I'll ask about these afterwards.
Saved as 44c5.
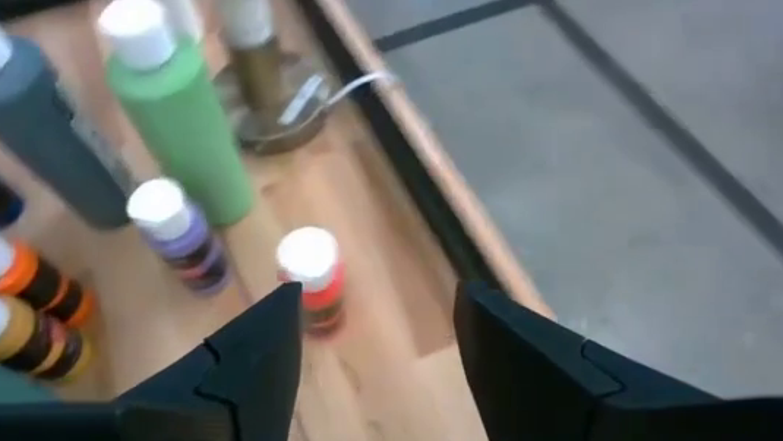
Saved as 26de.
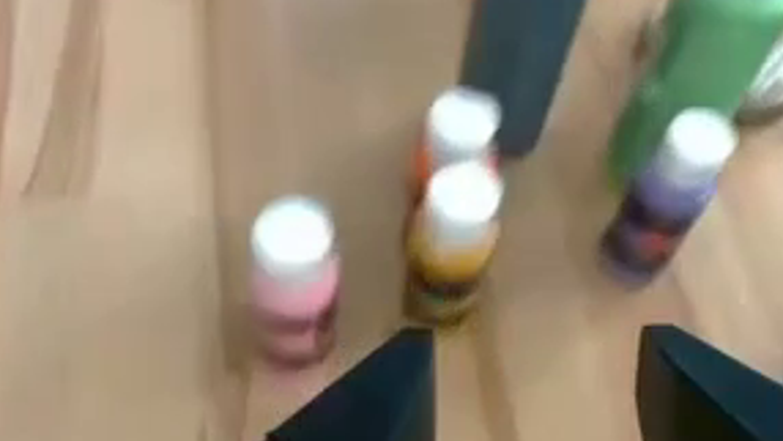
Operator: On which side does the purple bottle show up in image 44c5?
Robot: left
